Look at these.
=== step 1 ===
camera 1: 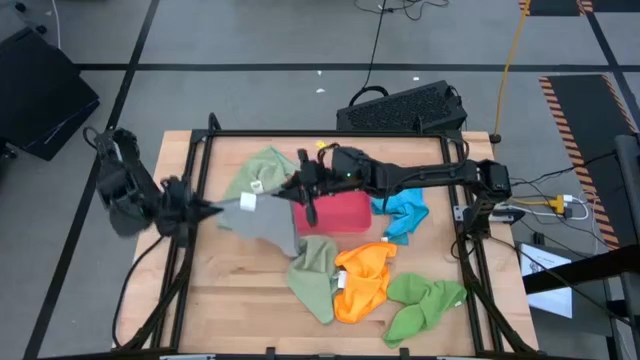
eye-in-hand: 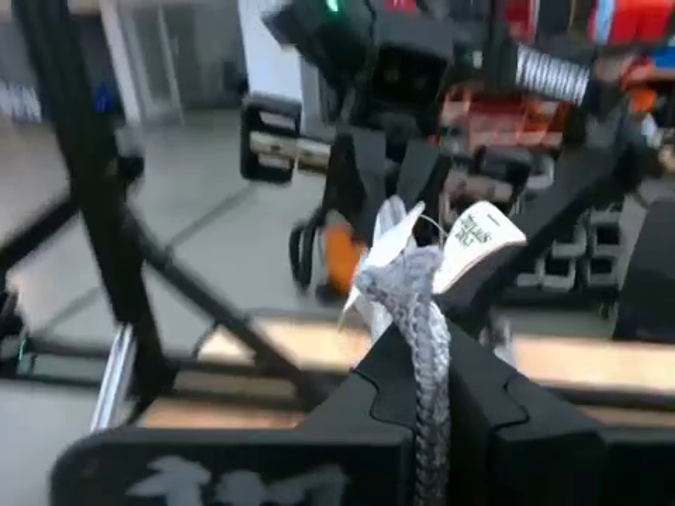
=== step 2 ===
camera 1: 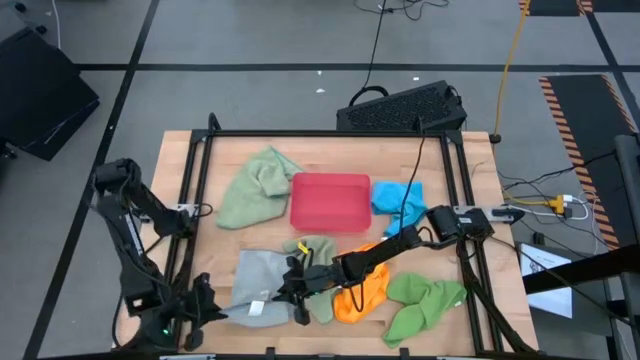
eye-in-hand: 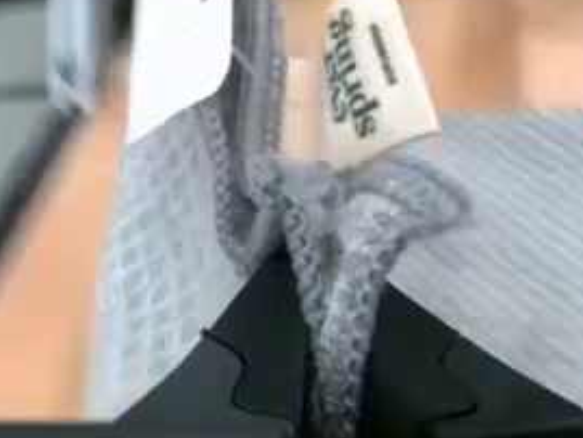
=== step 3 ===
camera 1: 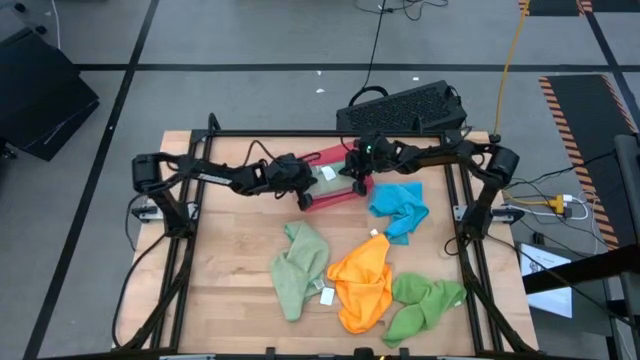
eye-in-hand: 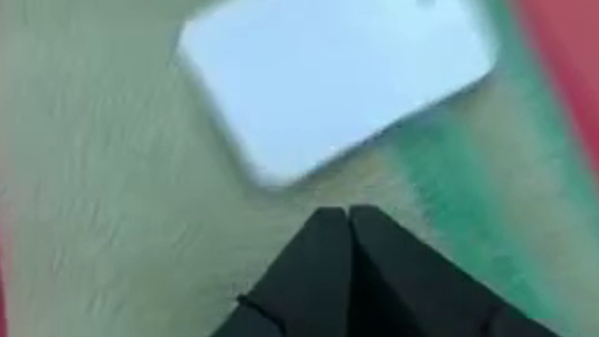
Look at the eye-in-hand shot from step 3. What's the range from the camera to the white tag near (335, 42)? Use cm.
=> around 12.4 cm
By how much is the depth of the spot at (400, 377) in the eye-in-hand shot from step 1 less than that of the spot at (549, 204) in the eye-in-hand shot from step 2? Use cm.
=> 14.1 cm
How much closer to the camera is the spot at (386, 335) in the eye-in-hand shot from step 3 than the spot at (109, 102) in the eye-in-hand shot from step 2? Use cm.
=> 21.6 cm
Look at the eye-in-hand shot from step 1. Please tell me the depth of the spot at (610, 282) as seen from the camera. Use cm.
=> around 203.3 cm
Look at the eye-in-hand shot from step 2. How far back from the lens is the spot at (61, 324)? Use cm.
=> around 21.9 cm
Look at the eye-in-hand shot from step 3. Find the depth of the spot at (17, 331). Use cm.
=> around 10.9 cm
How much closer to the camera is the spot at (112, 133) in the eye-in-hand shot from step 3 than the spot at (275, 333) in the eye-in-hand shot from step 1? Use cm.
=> 59.1 cm
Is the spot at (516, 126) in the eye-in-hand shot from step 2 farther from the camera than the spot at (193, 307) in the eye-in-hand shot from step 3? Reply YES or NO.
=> YES
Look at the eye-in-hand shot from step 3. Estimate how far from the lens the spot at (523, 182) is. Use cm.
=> around 12.1 cm
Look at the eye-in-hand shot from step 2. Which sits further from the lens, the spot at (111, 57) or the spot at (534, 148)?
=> the spot at (111, 57)
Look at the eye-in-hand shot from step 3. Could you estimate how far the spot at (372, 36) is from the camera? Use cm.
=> around 12.5 cm
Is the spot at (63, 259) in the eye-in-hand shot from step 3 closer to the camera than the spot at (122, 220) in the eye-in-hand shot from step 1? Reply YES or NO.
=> YES
